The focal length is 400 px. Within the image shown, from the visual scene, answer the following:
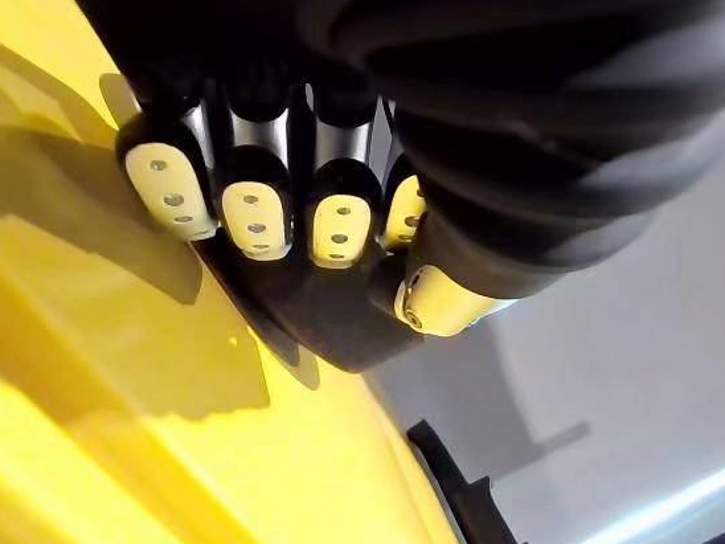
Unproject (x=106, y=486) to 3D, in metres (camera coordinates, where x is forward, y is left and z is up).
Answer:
(0.052, 0.034, -0.028)

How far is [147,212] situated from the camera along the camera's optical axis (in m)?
0.094

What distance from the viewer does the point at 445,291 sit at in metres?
0.099

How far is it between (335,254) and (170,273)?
4.7 cm

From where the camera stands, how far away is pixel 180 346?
78 millimetres

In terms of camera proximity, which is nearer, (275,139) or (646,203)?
(646,203)

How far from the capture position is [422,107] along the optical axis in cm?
6.2

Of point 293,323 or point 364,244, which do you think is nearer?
point 364,244

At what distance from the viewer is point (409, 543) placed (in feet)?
0.662

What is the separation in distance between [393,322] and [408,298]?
1.89 inches

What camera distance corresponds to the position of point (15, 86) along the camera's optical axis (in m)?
0.093

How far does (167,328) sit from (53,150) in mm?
36

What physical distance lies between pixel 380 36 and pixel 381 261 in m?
0.075

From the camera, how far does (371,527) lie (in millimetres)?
147

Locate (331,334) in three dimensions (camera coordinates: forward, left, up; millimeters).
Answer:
(163, 13, -25)

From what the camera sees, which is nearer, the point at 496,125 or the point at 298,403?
the point at 496,125

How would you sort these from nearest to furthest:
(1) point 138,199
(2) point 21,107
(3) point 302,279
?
(2) point 21,107 < (1) point 138,199 < (3) point 302,279

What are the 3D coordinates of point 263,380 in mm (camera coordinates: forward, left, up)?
(122, 31, -33)

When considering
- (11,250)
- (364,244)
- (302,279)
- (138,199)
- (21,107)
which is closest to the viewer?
(11,250)

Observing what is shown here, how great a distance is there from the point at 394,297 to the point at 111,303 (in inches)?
3.19

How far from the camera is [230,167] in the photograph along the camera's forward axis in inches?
3.94

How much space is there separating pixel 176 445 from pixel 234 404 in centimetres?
2.9

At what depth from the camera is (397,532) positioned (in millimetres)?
190
